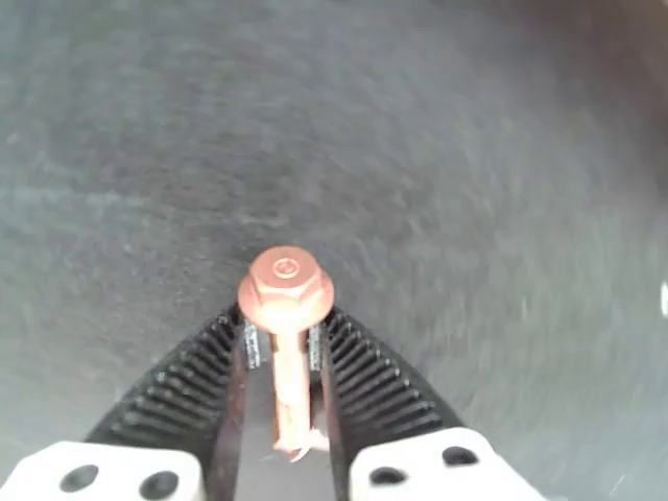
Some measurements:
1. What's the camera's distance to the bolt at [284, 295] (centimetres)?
11.3 centimetres
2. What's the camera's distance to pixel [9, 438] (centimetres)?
21.2 centimetres
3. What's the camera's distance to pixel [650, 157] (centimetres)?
11.4 centimetres
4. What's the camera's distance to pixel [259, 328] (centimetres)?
11.6 centimetres
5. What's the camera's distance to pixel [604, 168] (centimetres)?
11.7 centimetres
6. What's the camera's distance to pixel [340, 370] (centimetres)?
10.5 centimetres
